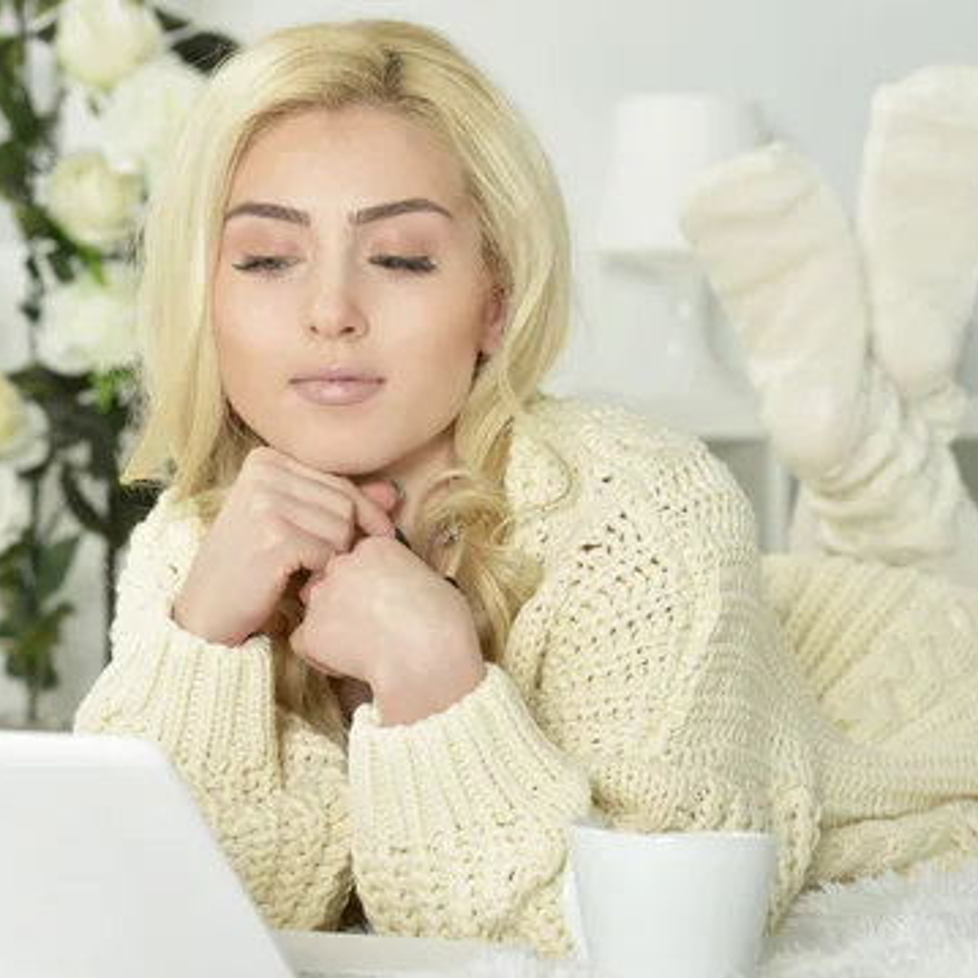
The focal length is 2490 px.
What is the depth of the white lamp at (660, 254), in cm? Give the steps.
Edge pixels: (703, 92), (661, 394)
Actual span ~ 39.2 cm
Span in the image = sqrt((703 - 661)**2 + (394 - 92)**2) = 305 px
Distance from the camera = focal length * actual span / span in the image = 2490 * 39.2 / 305 = 320.0 cm
